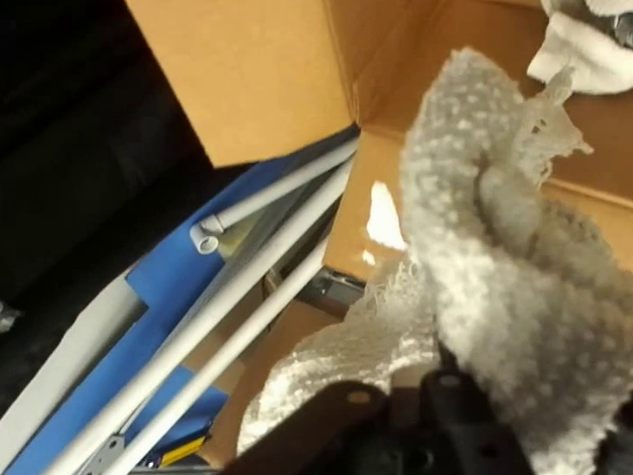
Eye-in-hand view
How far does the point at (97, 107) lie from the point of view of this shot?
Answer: approx. 69.8 centimeters
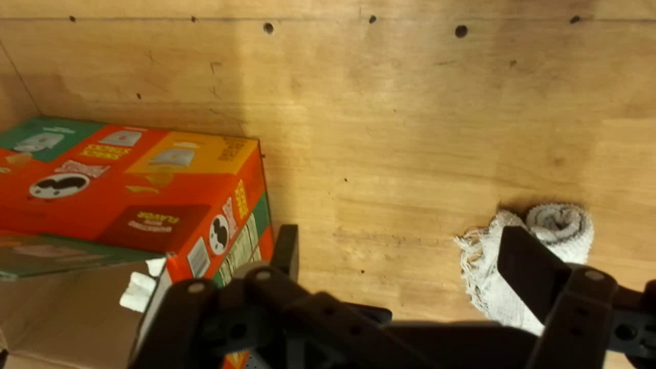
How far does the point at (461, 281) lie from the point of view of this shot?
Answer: approx. 45.9 centimeters
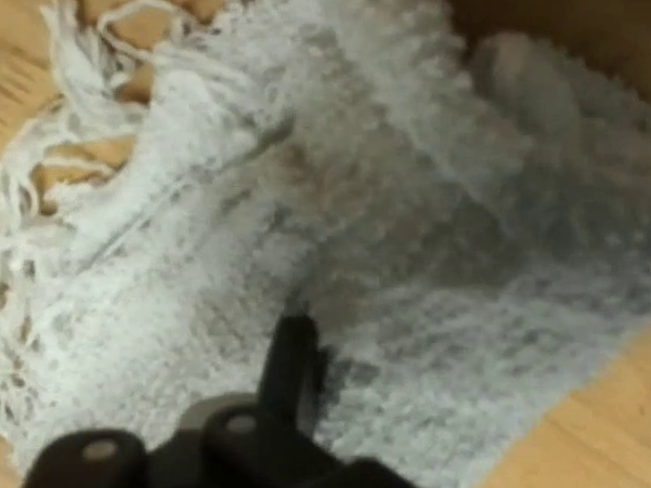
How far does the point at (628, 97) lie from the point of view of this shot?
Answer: approx. 13.9 centimeters
